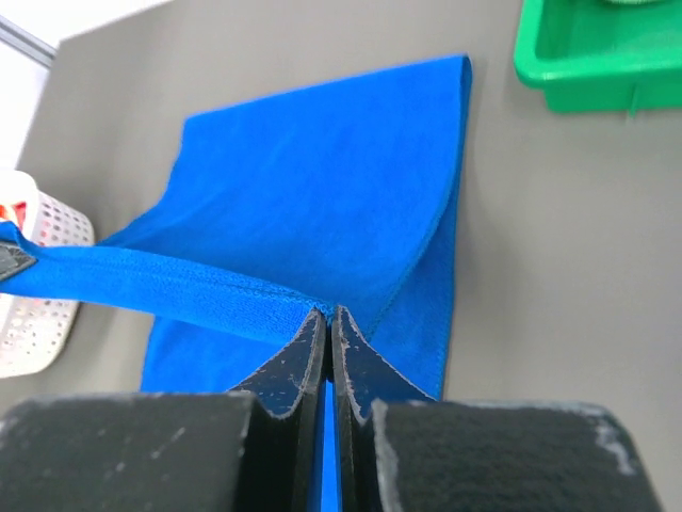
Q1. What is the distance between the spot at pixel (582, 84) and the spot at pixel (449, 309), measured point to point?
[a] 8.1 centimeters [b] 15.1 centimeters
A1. b

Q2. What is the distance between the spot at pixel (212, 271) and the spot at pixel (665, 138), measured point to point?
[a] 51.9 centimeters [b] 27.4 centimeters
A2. b

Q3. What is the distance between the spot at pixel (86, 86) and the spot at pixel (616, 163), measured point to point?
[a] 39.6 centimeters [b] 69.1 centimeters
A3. b

